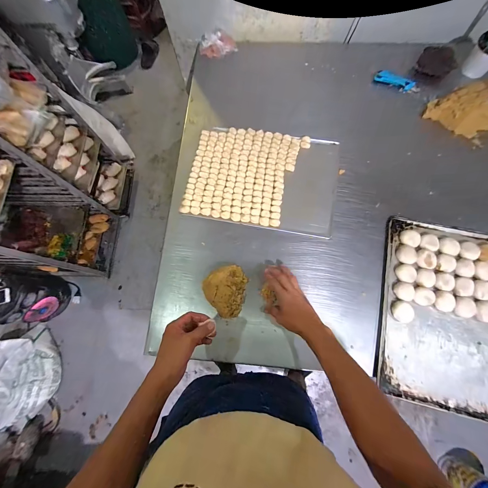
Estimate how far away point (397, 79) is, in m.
0.814
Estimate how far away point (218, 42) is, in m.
0.866
